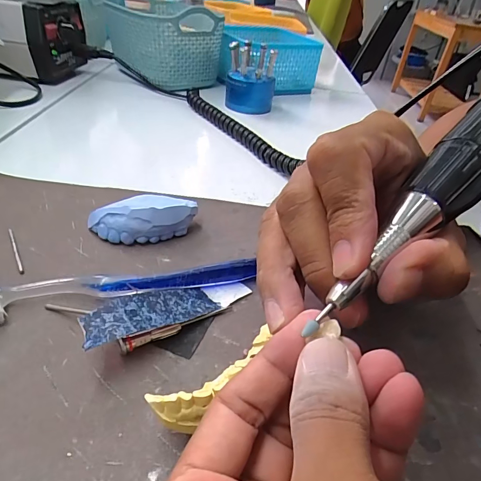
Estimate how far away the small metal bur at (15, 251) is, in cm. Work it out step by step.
Edge pixels: (8, 228), (23, 275)
True size: about 2.9 cm
Size in the image = sqrt((23 - 8)^2 + (275 - 228)^2) = 49 px
Focal length: about 370 px
Distance = focal length * true size / size in the image = 370 * 2.9 / 49 = 21.9 cm
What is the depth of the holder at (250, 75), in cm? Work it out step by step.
Edge pixels: (250, 41), (250, 114)
True size: about 9.0 cm
Size in the image = 114 - 41 = 73 px
Distance = focal length * true size / size in the image = 370 * 9.0 / 73 = 45.6 cm
